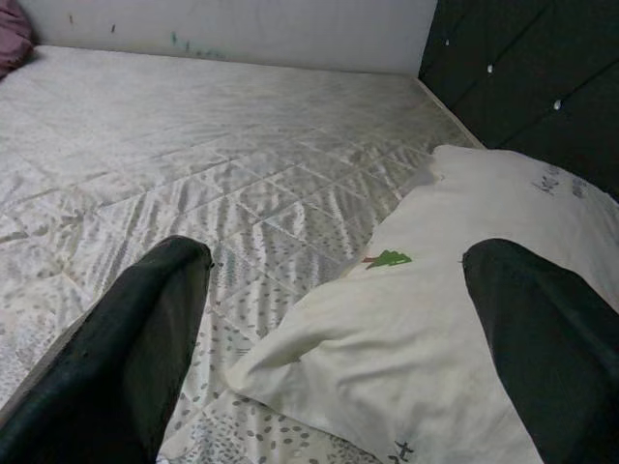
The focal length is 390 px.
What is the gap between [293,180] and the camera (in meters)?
0.781

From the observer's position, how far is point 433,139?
99.2 cm

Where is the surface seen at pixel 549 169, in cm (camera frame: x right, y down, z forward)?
(36.7, -8.9, 59.2)

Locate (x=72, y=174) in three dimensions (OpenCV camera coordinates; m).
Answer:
(-0.429, -0.099, 0.719)

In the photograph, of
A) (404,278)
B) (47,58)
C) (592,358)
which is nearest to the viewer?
(592,358)

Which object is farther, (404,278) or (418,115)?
(418,115)

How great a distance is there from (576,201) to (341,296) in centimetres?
36.0

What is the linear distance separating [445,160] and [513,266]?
603 mm

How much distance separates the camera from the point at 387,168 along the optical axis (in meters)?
0.854

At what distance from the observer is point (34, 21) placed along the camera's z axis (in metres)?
1.205

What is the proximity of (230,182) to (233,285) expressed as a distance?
265 millimetres

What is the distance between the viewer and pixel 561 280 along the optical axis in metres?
0.075

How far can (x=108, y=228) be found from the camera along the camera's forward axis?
61.8 cm

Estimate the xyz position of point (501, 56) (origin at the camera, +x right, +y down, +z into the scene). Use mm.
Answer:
(459, -407, 926)

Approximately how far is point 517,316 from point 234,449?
38.1 cm

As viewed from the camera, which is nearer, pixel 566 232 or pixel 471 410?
pixel 471 410

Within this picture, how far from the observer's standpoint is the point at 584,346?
63mm

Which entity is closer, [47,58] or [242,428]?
[242,428]

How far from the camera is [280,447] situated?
392 millimetres

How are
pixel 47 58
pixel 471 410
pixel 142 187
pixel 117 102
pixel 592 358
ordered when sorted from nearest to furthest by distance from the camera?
pixel 592 358 < pixel 471 410 < pixel 142 187 < pixel 117 102 < pixel 47 58

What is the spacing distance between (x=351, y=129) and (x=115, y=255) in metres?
0.640

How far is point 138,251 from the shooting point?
58.5cm

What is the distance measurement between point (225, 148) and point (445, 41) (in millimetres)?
781
